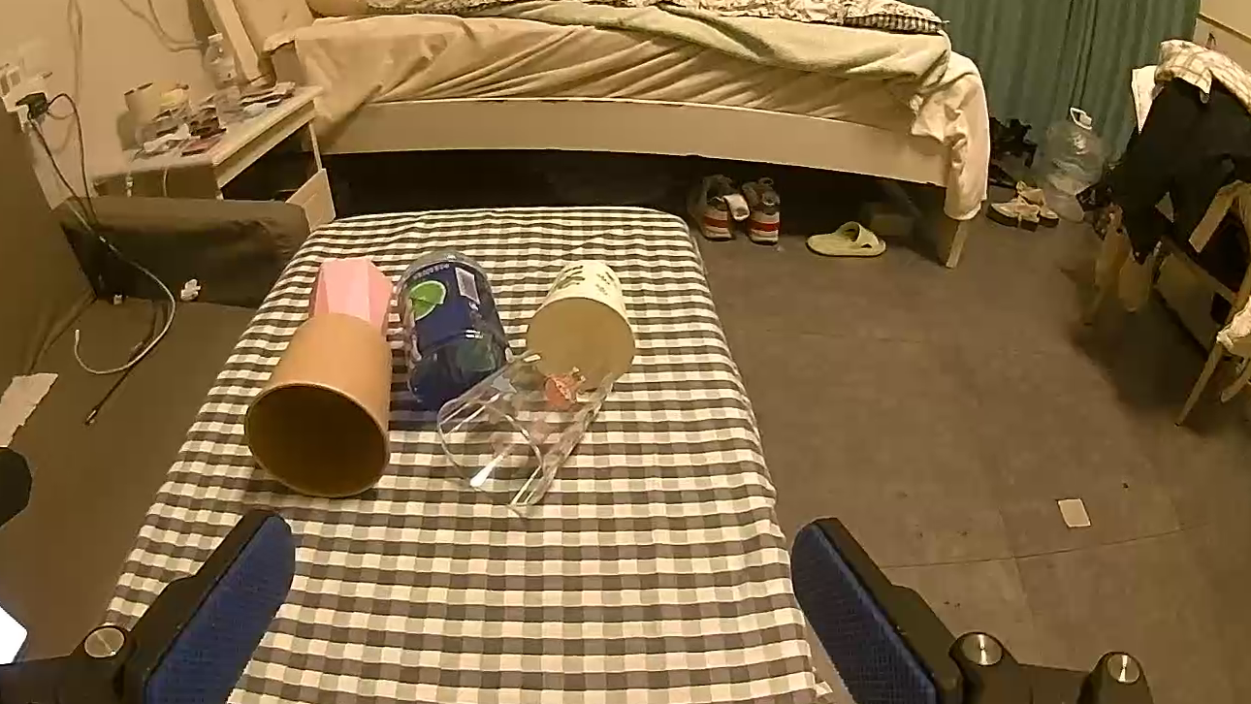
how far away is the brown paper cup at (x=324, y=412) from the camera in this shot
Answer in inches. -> The depth is 14.8 inches.
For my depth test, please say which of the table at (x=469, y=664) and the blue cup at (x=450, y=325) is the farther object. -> It would be the blue cup.
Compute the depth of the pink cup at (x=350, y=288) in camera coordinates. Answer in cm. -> The pink cup at (x=350, y=288) sits about 41.8 centimeters away.
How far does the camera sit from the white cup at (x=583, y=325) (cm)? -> The camera is 38.4 centimeters from the white cup at (x=583, y=325).
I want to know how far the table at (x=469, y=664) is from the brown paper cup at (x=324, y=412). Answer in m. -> Just about 0.194 meters.
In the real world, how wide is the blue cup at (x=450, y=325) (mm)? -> Probably around 65 millimeters.
